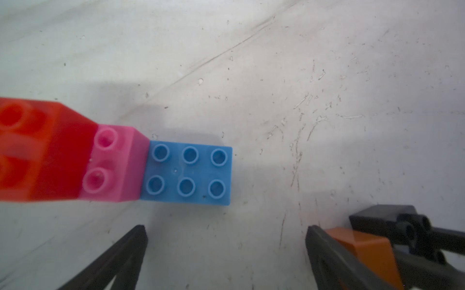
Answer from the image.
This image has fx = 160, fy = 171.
(1) If a divider were set up midway between the pink brick at x=118, y=163 and the red brick at x=45, y=150, which compartment would the pink brick at x=118, y=163 end up in, from the camera's view: right or left?
Solution: right
(2) Which direction, right or left, in the image should the pink brick at x=118, y=163 be carried to place it onto the red brick at x=45, y=150?
Solution: left
